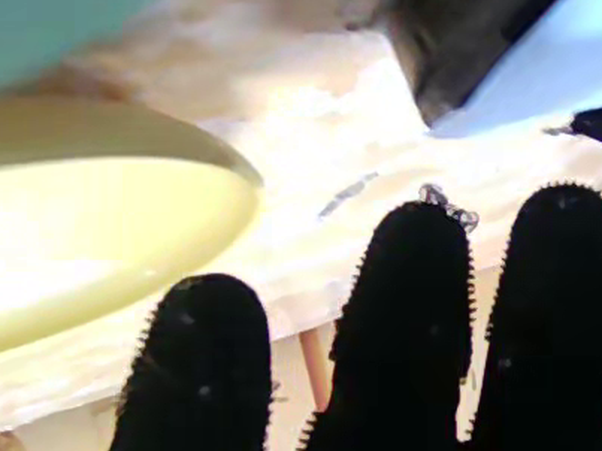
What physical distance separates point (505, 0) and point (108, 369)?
0.301m

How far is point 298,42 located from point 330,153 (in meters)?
0.064

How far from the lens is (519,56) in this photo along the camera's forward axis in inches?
4.70

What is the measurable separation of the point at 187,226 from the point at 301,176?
54 mm

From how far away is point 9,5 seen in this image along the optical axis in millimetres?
84

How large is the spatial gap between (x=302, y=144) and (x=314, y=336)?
1.010 ft

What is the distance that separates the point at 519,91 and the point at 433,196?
0.579 ft

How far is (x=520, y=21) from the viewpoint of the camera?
0.371 ft

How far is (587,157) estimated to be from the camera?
339mm

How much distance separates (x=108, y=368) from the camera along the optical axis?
0.371m

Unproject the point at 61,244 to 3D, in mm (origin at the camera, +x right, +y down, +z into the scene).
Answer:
(-44, 4, 177)

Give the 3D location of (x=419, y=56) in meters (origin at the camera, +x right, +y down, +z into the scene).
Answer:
(0.019, -0.027, 0.132)

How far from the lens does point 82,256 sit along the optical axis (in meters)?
0.181

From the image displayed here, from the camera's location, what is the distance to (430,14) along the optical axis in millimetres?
128

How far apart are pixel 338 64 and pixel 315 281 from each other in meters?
0.216

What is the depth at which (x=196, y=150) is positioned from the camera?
0.429 feet

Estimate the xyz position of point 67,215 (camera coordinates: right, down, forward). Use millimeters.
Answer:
(-41, -1, 167)

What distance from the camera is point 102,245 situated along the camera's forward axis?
7.04 inches
